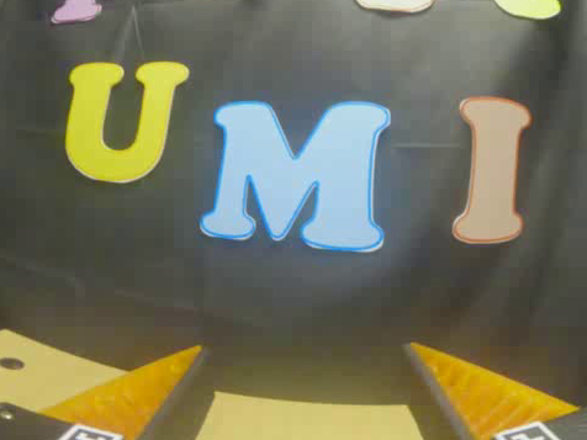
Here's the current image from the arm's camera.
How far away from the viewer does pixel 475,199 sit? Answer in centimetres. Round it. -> About 68 centimetres from the camera.
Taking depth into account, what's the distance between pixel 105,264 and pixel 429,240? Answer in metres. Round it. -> approx 0.67 metres
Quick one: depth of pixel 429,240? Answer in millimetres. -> The depth is 701 millimetres.
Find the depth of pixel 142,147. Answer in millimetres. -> It's 801 millimetres away.
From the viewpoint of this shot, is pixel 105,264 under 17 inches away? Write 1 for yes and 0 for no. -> 0
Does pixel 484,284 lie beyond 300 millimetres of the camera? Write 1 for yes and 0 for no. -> 1
